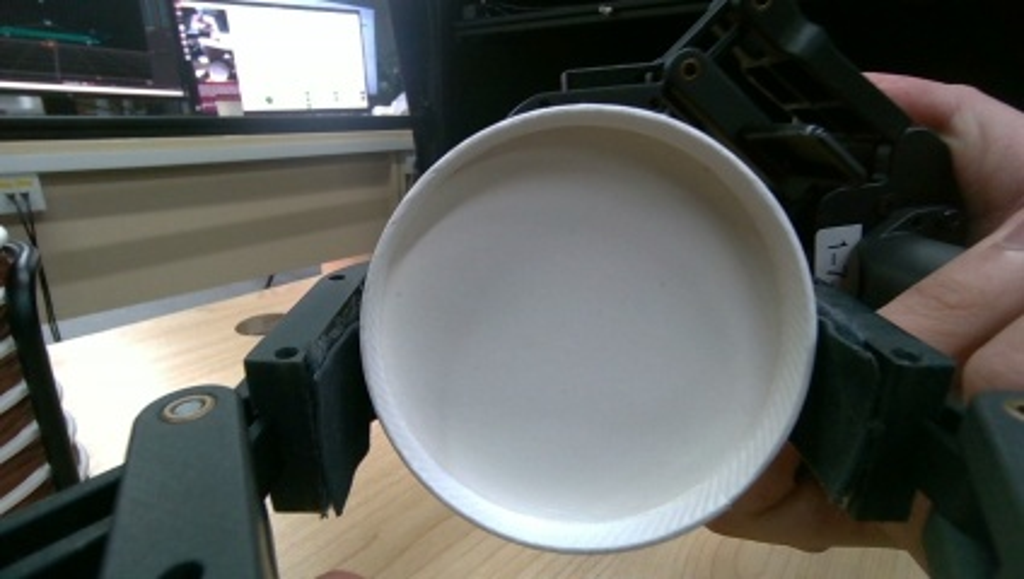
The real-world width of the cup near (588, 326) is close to 6.9 cm.
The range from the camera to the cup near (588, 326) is 8.6 cm.
